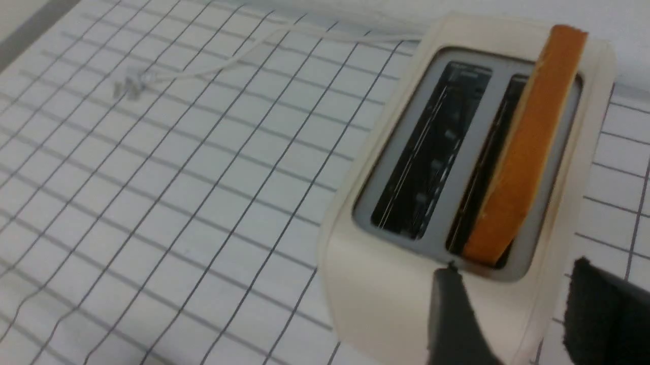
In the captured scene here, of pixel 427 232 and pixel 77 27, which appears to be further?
pixel 77 27

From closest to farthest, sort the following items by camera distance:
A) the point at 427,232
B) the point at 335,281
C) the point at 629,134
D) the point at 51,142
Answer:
the point at 427,232 → the point at 335,281 → the point at 629,134 → the point at 51,142

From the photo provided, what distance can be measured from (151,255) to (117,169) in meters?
0.12

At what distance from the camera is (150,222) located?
1.480ft

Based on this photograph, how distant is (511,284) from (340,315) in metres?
0.13

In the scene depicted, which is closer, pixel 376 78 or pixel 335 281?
pixel 335 281

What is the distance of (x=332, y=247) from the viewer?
23.7 centimetres

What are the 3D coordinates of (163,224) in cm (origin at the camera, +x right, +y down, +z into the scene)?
(-16.5, 3.2, 44.7)

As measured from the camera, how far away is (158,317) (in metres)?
0.40

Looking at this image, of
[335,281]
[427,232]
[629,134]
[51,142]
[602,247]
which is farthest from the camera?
[51,142]

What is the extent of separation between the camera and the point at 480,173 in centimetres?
24.4

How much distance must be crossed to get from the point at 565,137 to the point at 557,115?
4.8 centimetres

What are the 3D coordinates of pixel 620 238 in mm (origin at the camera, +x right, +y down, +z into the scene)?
(250, 41, 404)

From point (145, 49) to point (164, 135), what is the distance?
0.16 metres

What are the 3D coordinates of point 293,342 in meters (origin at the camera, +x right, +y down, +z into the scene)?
(-0.033, 0.121, 0.366)

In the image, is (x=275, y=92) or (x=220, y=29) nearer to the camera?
(x=275, y=92)

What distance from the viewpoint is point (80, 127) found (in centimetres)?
53.7

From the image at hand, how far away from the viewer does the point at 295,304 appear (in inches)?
15.07

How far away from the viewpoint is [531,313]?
0.655ft

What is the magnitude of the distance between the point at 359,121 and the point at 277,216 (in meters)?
0.13

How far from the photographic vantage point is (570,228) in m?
0.21

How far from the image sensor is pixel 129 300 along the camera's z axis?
0.41 m

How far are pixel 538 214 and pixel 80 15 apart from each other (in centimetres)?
69.2
